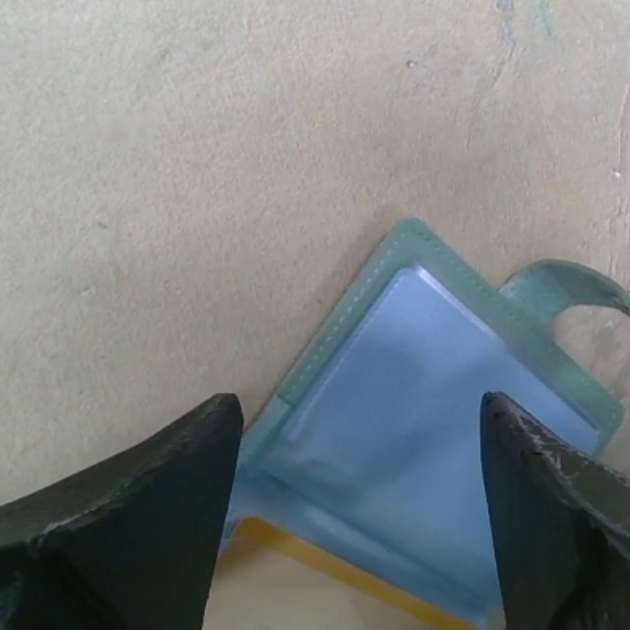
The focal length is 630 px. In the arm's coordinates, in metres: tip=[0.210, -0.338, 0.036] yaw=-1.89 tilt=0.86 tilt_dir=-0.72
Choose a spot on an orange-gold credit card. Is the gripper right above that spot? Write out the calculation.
Orange-gold credit card: at (294, 614)
Going straight down, the gripper lands at: (337, 395)
Gap right in the image ≈ -0.011 m
Gap up in the image ≈ -0.055 m
Image right, in the arm's axes = (cos(yaw), sin(yaw)) = (cos(-1.89), sin(-1.89)) = (-0.314, -0.949)
Image up, in the arm's axes = (-sin(yaw), cos(yaw)) = (0.949, -0.314)
Move = gap right × image right + gap up × image up = -0.011 × (-0.314, -0.949) + (-0.055) × (0.949, -0.314) = (-0.049, 0.028) m
Target = tip + move = (0.210, -0.338) + (-0.049, 0.028) = (0.161, -0.310) m
Length of the move = √((-0.049)² + 0.028²) = 0.056 m
Lined up (within 0.02 m)? 0.056 ≥ 0.02, so no
